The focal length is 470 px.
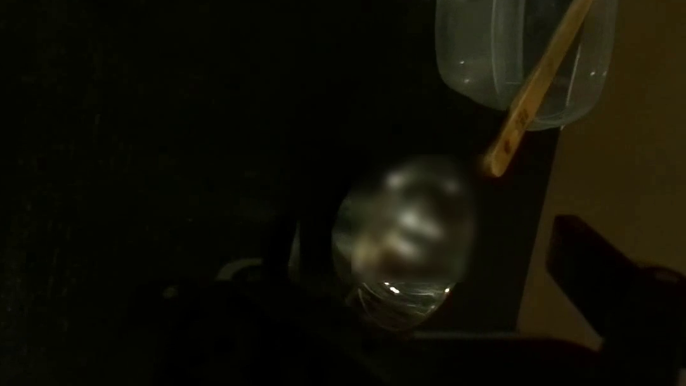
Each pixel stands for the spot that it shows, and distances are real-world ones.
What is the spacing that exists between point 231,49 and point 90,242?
128 millimetres

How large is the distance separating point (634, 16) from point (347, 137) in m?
0.403

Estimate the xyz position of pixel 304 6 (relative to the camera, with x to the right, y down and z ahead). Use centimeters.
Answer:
(-2.4, -11.7, 28.8)

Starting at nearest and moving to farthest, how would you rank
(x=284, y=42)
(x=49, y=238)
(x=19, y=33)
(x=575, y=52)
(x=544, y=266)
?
(x=19, y=33)
(x=49, y=238)
(x=284, y=42)
(x=575, y=52)
(x=544, y=266)

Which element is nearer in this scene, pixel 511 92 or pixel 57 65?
pixel 57 65

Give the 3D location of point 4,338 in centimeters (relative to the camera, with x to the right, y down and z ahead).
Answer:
(-15.8, 6.8, 21.7)

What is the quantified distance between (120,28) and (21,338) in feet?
0.511

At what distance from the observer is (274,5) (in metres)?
0.274

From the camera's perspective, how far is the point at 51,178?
0.706ft

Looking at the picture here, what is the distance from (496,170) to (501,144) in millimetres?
16

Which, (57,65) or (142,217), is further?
(142,217)

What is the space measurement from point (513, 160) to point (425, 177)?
0.772 ft

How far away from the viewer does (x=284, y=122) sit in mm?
296

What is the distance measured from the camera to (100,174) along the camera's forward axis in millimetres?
230

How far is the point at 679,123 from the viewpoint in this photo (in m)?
0.484

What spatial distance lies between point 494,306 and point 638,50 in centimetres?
32.6

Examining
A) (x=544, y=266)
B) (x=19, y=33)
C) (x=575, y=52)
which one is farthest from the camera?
(x=544, y=266)

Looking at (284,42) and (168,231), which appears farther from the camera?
(284,42)

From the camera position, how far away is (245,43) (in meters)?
0.266

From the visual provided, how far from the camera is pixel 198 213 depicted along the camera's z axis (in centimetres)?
27.0

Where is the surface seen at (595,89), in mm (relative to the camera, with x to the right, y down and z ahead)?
(207, -85, 385)

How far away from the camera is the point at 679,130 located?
484 millimetres

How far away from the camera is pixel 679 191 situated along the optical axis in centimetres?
48.1
